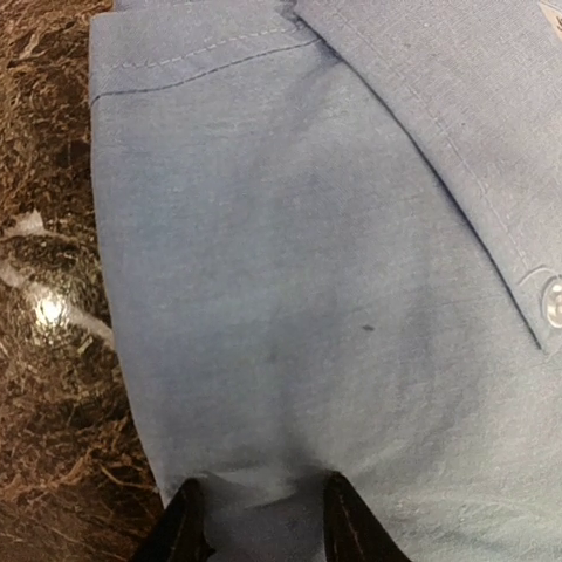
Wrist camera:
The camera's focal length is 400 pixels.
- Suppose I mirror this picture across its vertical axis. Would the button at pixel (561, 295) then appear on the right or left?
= left
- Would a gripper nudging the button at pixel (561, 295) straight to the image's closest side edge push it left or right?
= right
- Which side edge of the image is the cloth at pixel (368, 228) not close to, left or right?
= left
